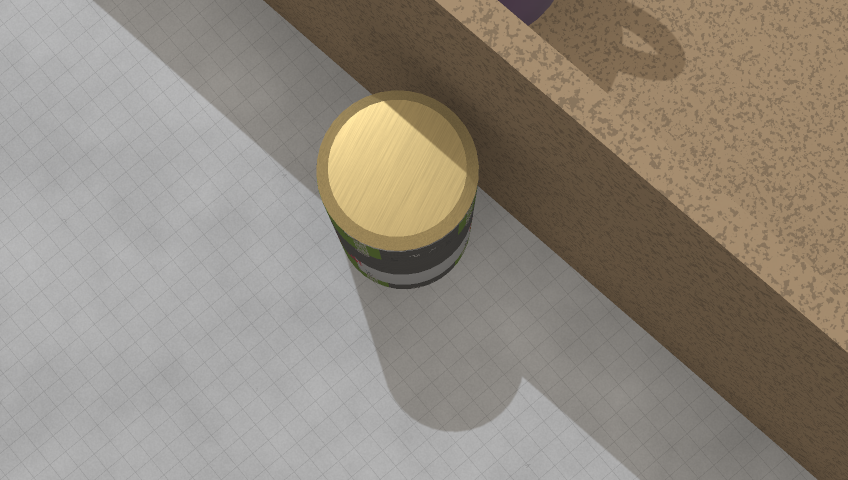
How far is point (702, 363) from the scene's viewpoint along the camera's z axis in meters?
0.617

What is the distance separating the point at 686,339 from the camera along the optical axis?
599 mm

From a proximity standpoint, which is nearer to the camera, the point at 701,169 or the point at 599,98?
the point at 599,98

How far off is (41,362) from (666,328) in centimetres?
24.8

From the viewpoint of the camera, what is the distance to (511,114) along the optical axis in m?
0.496

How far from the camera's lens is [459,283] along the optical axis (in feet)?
2.153

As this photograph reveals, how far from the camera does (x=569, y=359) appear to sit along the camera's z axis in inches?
25.67

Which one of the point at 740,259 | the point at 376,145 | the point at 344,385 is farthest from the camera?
the point at 344,385

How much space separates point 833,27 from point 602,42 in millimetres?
95

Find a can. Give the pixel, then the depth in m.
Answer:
(399,187), 0.526 m

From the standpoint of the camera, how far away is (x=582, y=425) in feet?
2.128

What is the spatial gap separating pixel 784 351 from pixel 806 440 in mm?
111

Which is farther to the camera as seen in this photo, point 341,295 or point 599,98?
point 341,295

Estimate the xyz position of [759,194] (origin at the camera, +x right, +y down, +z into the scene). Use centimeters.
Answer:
(13.5, -1.8, 65.7)

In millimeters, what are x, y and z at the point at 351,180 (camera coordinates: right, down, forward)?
(-23, -19, 526)

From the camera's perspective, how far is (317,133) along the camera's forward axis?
2.181ft

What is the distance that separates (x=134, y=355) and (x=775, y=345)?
0.275m

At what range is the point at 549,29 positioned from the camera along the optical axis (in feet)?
2.187
